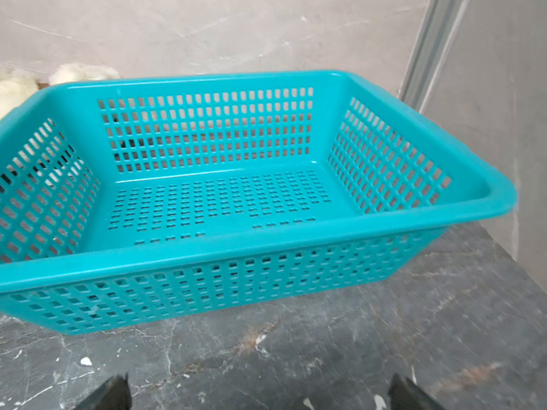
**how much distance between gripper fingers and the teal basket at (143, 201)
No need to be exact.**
272 millimetres

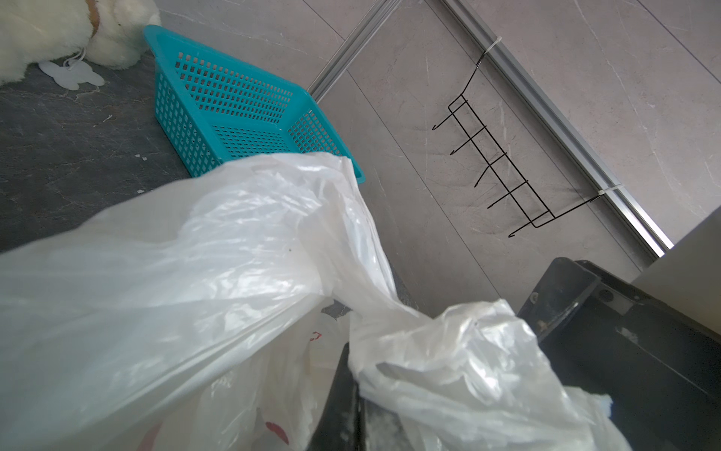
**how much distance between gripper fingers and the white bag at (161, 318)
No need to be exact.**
66 millimetres

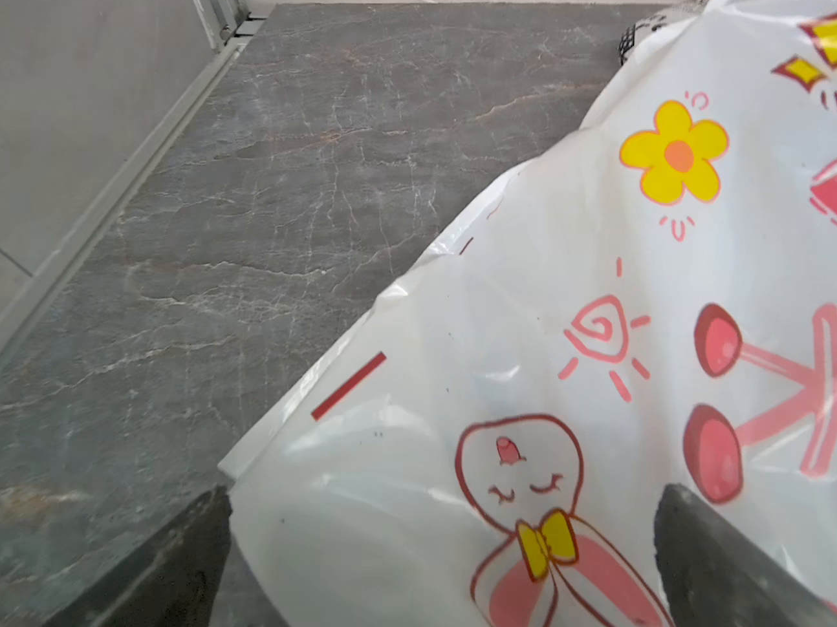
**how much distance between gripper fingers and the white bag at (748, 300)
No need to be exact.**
109 millimetres

